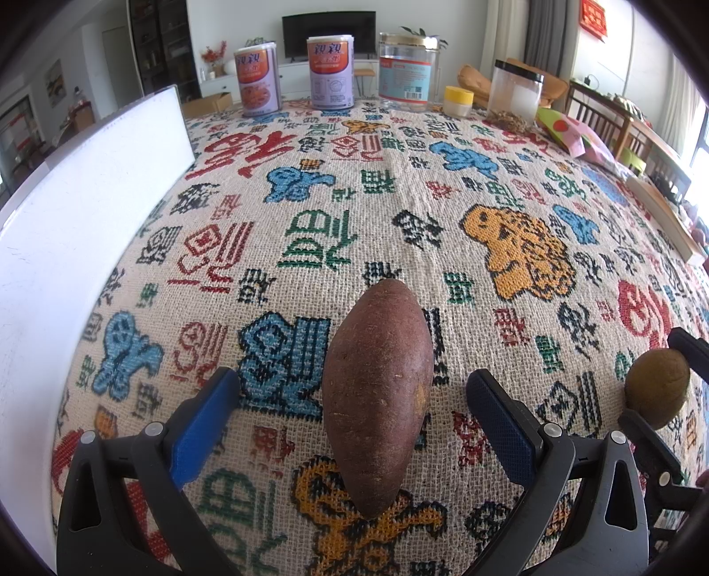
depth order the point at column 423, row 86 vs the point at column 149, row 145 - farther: The point at column 423, row 86.
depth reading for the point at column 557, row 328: 12cm.
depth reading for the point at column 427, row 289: 14cm.
